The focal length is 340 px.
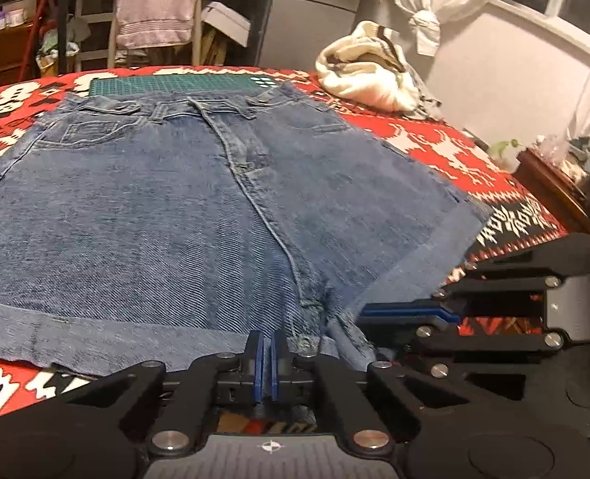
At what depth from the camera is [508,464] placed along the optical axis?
0.044m

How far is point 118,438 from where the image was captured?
5.1 cm

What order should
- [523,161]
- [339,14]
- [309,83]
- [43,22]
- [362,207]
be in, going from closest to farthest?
[362,207]
[309,83]
[523,161]
[43,22]
[339,14]

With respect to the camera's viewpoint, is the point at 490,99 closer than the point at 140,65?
Yes

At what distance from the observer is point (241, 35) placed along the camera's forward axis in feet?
4.757

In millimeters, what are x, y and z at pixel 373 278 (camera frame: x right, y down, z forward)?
(54, 26, 229)

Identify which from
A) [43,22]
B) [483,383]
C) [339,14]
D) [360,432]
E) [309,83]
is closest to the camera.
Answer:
[360,432]

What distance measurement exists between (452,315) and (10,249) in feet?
0.858

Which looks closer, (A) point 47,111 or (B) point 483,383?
(B) point 483,383

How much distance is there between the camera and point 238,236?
0.222m

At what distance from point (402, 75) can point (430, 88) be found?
1.048 meters

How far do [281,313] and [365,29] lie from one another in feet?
1.903

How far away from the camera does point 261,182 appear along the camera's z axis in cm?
26.9

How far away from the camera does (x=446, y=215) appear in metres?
0.321

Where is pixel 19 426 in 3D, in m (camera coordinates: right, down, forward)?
(-0.055, 0.037, 0.044)

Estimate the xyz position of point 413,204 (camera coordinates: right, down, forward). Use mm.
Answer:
(115, -35, 315)

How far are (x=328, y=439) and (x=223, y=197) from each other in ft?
0.688

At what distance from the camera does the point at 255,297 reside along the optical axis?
18.9 cm

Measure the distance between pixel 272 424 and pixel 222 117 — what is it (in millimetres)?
299

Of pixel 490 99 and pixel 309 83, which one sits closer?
pixel 309 83

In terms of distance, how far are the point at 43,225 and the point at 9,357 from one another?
3.94 inches

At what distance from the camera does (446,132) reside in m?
0.563

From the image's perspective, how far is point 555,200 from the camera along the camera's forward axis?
70.0cm
